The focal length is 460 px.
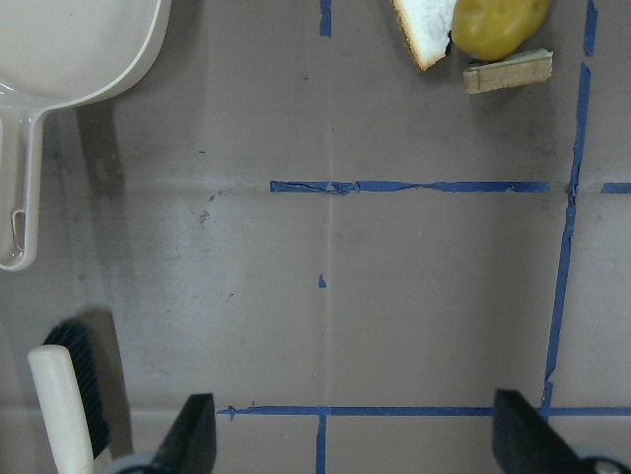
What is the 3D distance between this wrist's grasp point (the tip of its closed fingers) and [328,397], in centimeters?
34.5

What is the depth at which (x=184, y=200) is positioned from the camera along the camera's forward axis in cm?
44.4

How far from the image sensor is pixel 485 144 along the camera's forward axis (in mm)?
430

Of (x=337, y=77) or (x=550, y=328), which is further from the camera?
(x=550, y=328)

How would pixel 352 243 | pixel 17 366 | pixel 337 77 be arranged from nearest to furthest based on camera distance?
1. pixel 337 77
2. pixel 352 243
3. pixel 17 366

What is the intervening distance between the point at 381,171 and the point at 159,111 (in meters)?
0.21

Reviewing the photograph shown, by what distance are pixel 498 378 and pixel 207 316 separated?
0.31 meters

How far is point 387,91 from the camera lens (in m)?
0.42

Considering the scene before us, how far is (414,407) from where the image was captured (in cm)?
48.8

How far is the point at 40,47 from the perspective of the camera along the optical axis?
0.42 meters

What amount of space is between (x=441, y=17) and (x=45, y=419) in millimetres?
516

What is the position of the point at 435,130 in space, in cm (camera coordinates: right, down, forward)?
(11.0, -9.9, 42.8)

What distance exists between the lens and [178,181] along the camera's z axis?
44.0 centimetres

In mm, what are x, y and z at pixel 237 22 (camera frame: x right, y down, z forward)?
(-72, -192, 410)

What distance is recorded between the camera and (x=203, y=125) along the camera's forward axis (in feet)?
1.41

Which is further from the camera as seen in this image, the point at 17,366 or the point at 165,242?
the point at 17,366

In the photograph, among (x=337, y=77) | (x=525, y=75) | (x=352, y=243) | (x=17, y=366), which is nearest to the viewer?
(x=525, y=75)

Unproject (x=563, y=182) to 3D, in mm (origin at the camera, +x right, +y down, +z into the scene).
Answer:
(234, -52, 436)

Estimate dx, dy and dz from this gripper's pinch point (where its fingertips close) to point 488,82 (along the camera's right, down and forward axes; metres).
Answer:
(0.127, -0.183, 0.211)

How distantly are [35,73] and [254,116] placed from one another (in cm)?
20.6

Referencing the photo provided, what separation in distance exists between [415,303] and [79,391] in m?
0.35

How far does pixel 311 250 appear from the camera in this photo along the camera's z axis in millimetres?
453

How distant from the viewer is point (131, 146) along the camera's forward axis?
0.43m

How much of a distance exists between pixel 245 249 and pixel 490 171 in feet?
0.81

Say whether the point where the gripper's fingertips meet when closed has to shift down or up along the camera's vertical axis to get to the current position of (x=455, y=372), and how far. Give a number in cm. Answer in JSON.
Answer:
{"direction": "down", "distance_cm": 8.4}

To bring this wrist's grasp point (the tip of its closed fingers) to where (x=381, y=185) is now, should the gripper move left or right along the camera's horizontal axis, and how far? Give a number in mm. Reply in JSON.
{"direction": "right", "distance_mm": 49}
